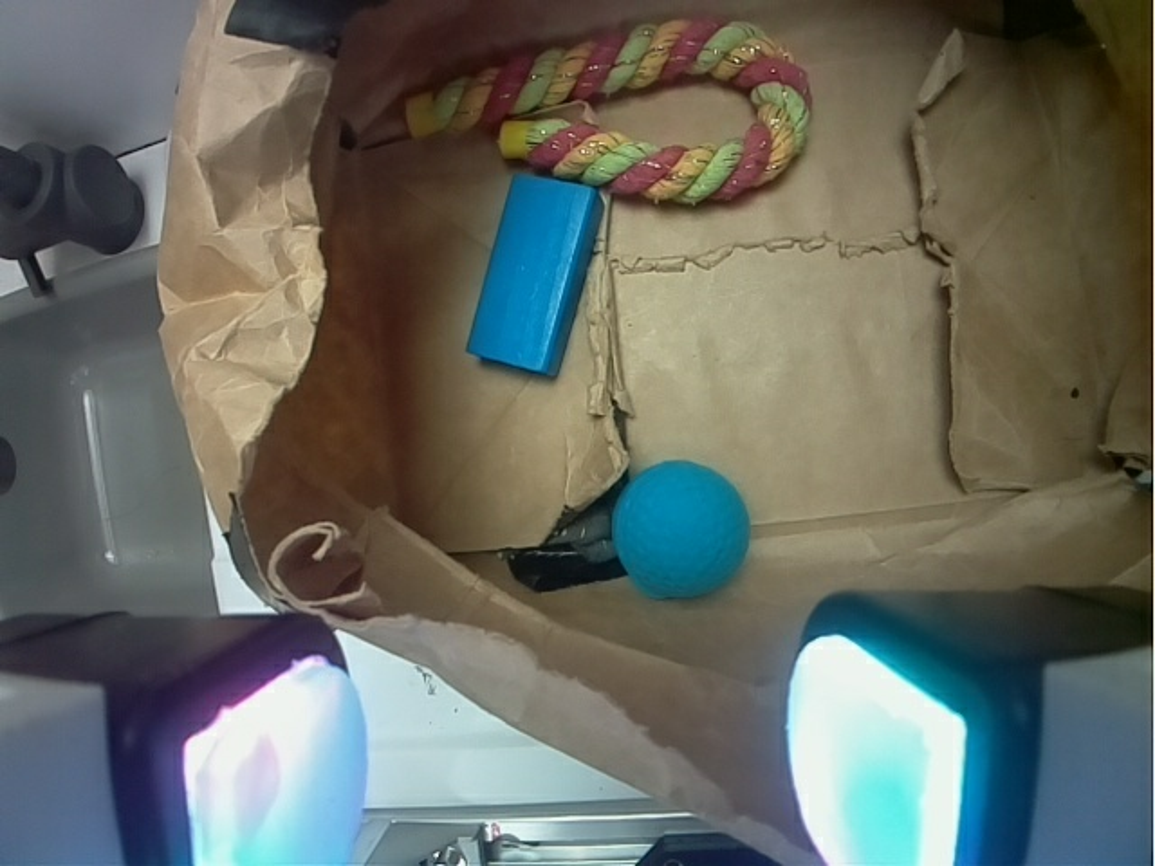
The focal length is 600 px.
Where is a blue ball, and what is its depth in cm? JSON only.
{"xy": [679, 515], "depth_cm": 17.1}
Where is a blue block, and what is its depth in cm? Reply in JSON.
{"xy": [535, 278], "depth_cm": 19.3}
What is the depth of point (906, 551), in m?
0.189
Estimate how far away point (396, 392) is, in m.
0.218
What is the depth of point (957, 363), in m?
0.174
